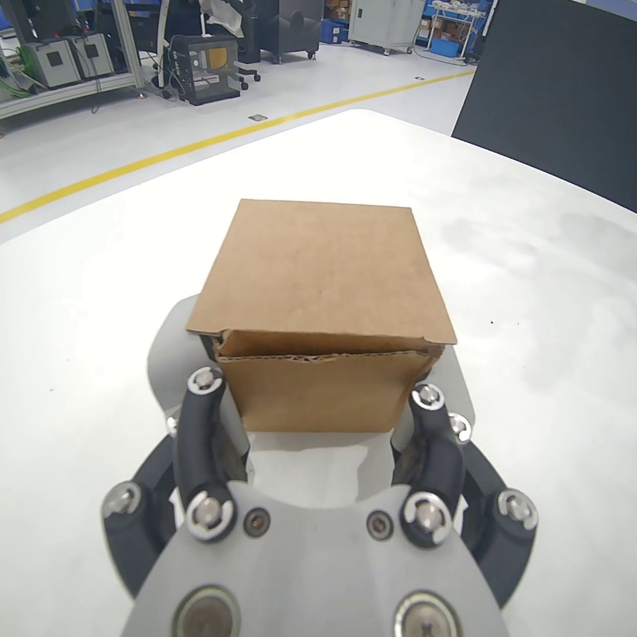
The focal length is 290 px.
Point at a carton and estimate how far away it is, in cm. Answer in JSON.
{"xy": [321, 285], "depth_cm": 10.5}
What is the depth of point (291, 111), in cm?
232.6
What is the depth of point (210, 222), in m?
0.26
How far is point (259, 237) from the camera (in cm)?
12.2
